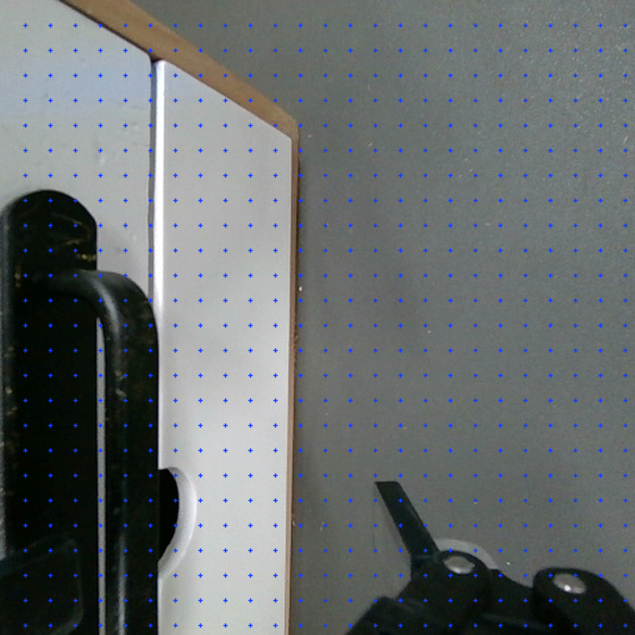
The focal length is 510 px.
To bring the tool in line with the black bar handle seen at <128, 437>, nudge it left.
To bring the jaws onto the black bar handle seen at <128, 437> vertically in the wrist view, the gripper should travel 3.9 centimeters up.
